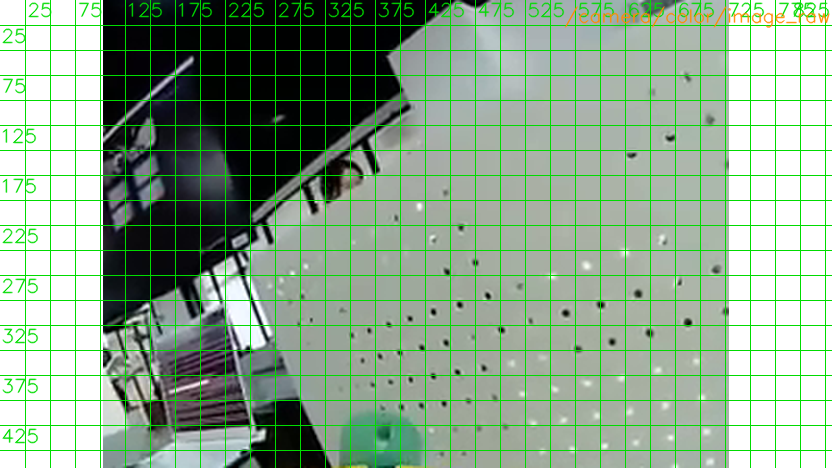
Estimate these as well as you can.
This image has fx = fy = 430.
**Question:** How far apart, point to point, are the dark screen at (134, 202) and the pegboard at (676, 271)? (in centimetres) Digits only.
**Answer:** 80

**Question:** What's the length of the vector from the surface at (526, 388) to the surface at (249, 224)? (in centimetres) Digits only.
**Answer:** 47

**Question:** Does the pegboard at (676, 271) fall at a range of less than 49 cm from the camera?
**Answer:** Yes

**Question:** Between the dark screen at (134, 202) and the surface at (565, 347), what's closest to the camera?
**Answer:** surface at (565, 347)

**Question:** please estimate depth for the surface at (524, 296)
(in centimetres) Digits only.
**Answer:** 28

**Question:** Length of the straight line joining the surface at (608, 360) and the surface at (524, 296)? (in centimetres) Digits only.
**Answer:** 7

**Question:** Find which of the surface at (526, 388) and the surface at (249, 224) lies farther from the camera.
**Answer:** surface at (249, 224)

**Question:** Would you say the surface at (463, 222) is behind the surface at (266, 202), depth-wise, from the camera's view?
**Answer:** No

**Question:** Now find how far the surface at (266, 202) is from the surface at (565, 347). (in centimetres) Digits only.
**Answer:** 491

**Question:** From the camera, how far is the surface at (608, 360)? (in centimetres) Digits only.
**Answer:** 25

